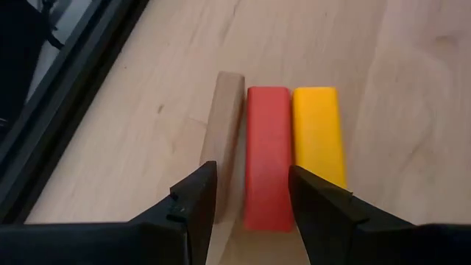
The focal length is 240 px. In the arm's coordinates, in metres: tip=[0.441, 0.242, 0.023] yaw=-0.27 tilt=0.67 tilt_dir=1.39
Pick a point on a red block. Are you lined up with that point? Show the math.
Red block: at (268, 212)
Where the gripper would land if lowered vertically: (259, 177)
Offset right in the picture ~ 0.005 m
Offset up in the picture ~ -0.016 m
Picture right, in the arm's axes = (cos(yaw), sin(yaw)) = (cos(-0.27), sin(-0.27)) = (0.964, -0.267)
Picture up, in the arm's axes = (-sin(yaw), cos(yaw)) = (0.267, 0.964)
Move = offset right * picture right + offset up * picture up = 0.005 * (0.964, -0.267) + (-0.016) * (0.267, 0.964) = (0.001, -0.017) m
New position = tip + move = (0.441, 0.242) + (0.001, -0.017) = (0.442, 0.225) m
Distance to move = sqrt(0.001**2 + (-0.017)**2) = 0.017 m
Lined up (within 0.02 m)? 0.017 < 0.02, so yes
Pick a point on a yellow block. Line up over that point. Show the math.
Yellow block: at (316, 116)
Where the gripper would land if lowered vertically: (259, 177)
Offset right in the picture ~ 0.030 m
Offset up in the picture ~ 0.030 m
Picture right, in the arm's axes = (cos(yaw), sin(yaw)) = (cos(-0.27), sin(-0.27)) = (0.964, -0.267)
Picture up, in the arm's axes = (-sin(yaw), cos(yaw)) = (0.267, 0.964)
Move = offset right * picture right + offset up * picture up = 0.030 * (0.964, -0.267) + 0.030 * (0.267, 0.964) = (0.037, 0.021) m
New position = tip + move = (0.441, 0.242) + (0.037, 0.021) = (0.478, 0.263) m
Distance to move = sqrt(0.037**2 + 0.021**2) = 0.043 m
Lined up already (within 0.02 m)? 0.043 >= 0.02, so no
